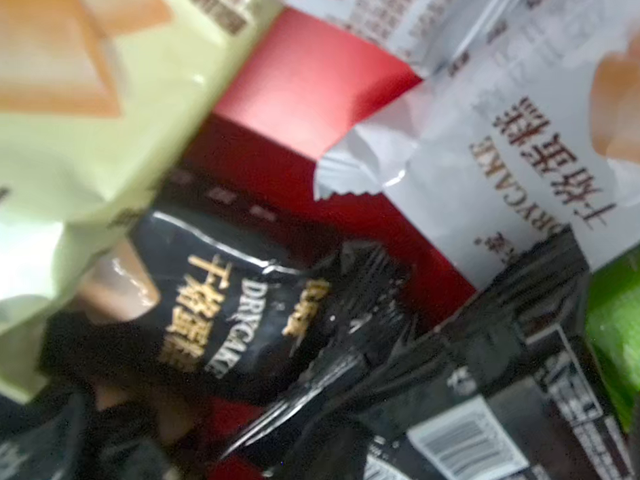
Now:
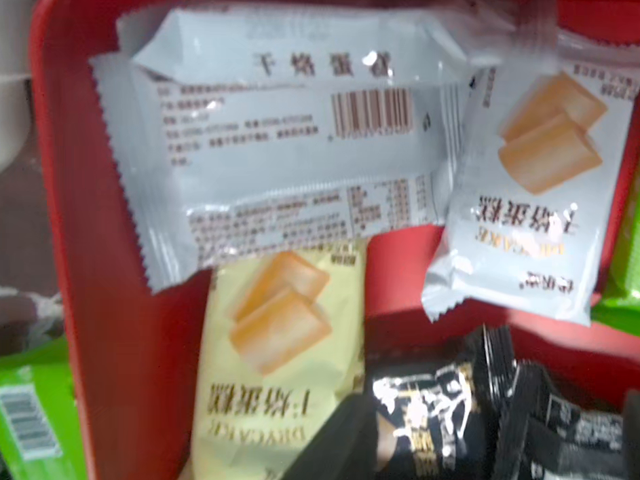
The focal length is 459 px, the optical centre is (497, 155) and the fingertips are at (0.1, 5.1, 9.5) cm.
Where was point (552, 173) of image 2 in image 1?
out of view
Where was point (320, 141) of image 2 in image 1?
out of view
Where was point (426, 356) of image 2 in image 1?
[268, 231]
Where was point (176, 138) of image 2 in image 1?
out of view
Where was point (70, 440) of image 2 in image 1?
out of view
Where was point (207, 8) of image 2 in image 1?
out of view
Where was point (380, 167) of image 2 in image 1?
out of view
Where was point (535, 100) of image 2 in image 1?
out of view
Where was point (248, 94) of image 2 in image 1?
out of view
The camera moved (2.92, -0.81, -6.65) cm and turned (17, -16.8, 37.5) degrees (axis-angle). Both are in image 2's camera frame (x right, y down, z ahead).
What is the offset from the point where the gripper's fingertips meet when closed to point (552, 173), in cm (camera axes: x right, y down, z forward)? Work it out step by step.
Same point in image 1: out of view, so can't triangulate
Estimated depth ≈ 13.6 cm
Right of the camera = (x - centre x) · depth / focal length = (552 - 497) · 13.6 / 459 = 1.6 cm
Down from the camera = (y - centre y) · depth / focal length = (173 - 155) · 13.6 / 459 = 0.5 cm
From the fingertips = (right, down, depth) - fingertips = (1.6, 0.5, 13.6) - (0.1, 5.1, 9.5) = (1.5, -4.6, 4.1) cm
Would the fingertips close on that exact spot? no
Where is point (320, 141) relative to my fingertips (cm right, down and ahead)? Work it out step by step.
Same point in image 1: out of view, so can't triangulate
Estimated depth ≈ 12.5 cm
Right of the camera = (x - centre x) · depth / focal length = (320 - 497) · 12.5 / 459 = -4.8 cm
Down from the camera = (y - centre y) · depth / focal length = (141 - 155) · 12.5 / 459 = -0.4 cm
From the fingertips = (right, down, depth) - fingertips = (-4.8, -0.4, 12.5) - (0.1, 5.1, 9.5) = (-4.9, -5.5, 3.0) cm
Would the fingertips close on that exact spot? no
